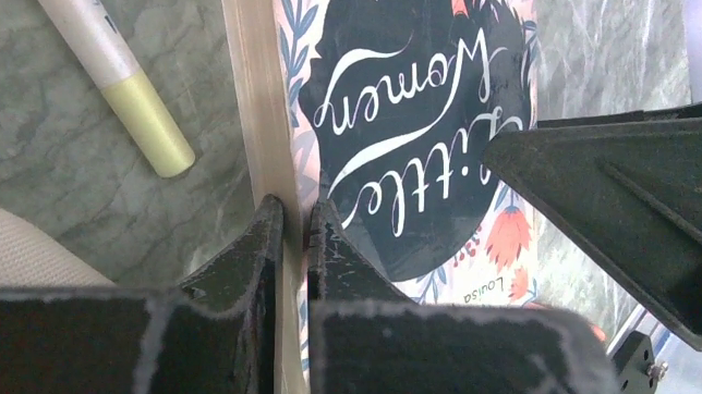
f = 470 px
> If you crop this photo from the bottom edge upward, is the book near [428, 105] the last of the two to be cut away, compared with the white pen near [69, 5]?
no
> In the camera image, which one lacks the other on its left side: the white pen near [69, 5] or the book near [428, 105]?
the white pen
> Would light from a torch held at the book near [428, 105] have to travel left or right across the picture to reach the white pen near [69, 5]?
left
